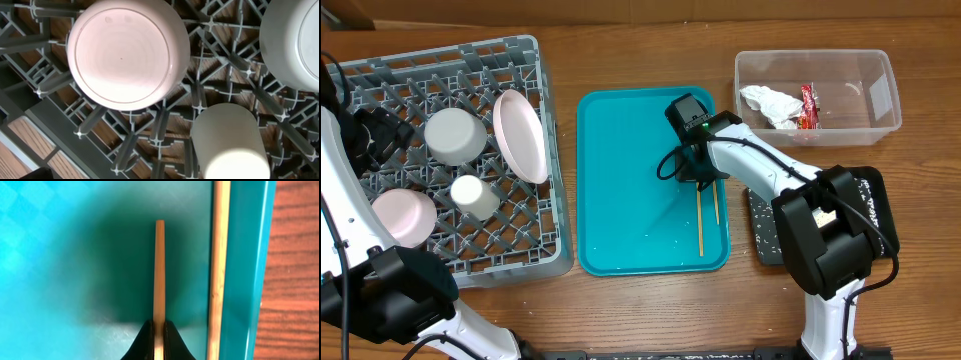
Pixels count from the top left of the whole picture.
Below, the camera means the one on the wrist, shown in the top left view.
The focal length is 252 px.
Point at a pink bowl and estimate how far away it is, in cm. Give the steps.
Location: (127, 48)
Edge pixels: (99, 0), (158, 101)
Span in pixels = sqrt((158 - 99)**2 + (101 - 0)**2) = 117 px
Actual span ~ 9.7 cm
Depth = focal length * actual span / span in pixels = 252 * 9.7 / 117 = 20.9 cm
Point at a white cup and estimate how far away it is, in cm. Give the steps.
Location: (232, 155)
Edge pixels: (198, 162), (262, 144)
Span in pixels = sqrt((262 - 198)**2 + (162 - 144)**2) = 66 px
Actual span ~ 6.0 cm
Depth = focal length * actual span / span in pixels = 252 * 6.0 / 66 = 22.9 cm
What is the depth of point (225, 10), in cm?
27.4
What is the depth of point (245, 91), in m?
0.30
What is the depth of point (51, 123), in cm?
28.7
